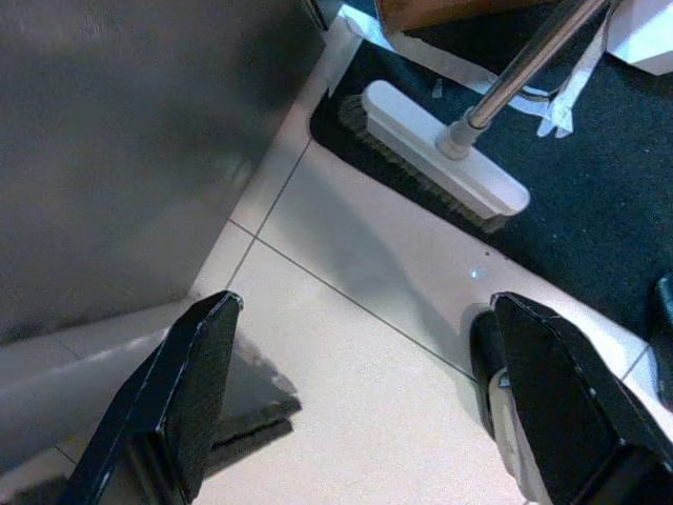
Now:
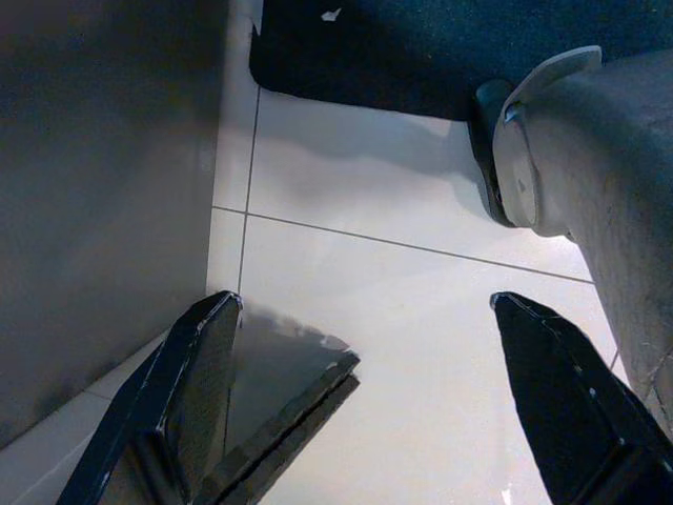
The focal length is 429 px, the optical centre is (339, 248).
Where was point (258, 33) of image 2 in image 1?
[329, 95]
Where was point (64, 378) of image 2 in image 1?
[41, 317]
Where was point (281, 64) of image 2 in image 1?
[337, 128]
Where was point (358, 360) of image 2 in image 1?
[299, 408]
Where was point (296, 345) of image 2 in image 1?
[248, 372]
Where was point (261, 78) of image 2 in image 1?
[315, 131]
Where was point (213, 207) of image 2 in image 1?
[229, 220]
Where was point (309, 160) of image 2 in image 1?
[328, 215]
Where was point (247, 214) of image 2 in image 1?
[256, 238]
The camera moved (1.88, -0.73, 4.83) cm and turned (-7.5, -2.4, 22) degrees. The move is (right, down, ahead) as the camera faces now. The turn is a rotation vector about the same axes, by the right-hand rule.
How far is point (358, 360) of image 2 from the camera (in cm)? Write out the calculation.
Match in image 1: (299, 408)
Lens distortion: small
Without the rotation = (299, 408) rotated by (7.5, 2.4, -22) degrees = (368, 348)
Disparity in y = 348 - 360 = -12 px
Pixels from centre = 348 - 248 = 100 px
Depth = (focal length · move down - pixels from centre · move ahead) / disparity = (429 · (-0.73) - 100 · 4.83) / (-12) = (-313.17 - 483) / (-12) = -796.17 / (-12) = 66.3 cm
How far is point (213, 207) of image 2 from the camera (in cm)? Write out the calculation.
Match in image 1: (229, 220)
Lens distortion: small
Without the rotation = (229, 220) rotated by (7.5, 2.4, -22) degrees = (233, 205)
Disparity in x = 233 - 213 = 20 px
Pixels from centre = 233 - 339 = -106 px
Depth = (focal length · move right - pixels from centre · move ahead) / disparity = (429 · 1.88 - (-106) · 4.83) / 20 = (806.52 - (-511.98)) / 20 = 1318.5 / 20 = 65.9 cm
